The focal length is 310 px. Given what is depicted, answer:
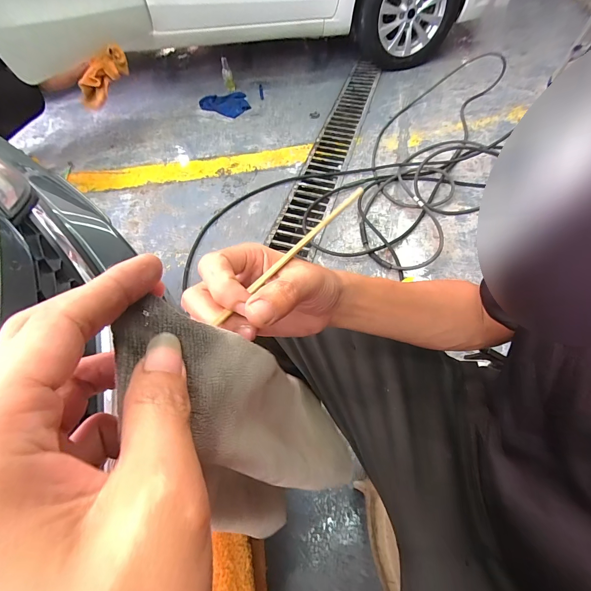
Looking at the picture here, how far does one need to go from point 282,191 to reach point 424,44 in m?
1.421

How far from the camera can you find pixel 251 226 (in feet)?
4.060

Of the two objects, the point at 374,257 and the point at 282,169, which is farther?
the point at 282,169

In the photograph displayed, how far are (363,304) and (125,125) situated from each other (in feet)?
6.149

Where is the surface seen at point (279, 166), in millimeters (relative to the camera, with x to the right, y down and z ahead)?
(-70, -606, 1421)

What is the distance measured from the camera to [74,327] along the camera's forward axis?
11.6 cm

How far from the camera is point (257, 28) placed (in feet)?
5.424

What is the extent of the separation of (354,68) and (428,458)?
7.481ft

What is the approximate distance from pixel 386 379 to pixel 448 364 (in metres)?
0.114

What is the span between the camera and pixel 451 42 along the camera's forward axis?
6.441 feet

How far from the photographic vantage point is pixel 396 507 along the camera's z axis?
0.358 metres

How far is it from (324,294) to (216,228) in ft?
3.522

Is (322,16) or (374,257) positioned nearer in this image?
(374,257)

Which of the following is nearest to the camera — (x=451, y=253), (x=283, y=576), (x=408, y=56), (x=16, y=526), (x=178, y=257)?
(x=16, y=526)

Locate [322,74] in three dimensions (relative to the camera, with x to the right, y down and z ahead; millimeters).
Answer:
(182, -1445, 1946)

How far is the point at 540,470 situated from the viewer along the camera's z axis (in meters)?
0.274

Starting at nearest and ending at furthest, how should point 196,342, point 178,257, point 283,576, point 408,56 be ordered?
1. point 196,342
2. point 283,576
3. point 178,257
4. point 408,56

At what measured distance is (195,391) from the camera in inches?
6.22

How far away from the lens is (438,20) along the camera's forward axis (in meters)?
1.662

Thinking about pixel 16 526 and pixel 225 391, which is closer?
pixel 16 526

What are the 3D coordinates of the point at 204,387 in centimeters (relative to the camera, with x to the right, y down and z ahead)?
(-4.6, 4.6, 16.2)

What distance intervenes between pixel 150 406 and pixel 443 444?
37.4 centimetres

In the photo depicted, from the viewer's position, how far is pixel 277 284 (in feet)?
0.671
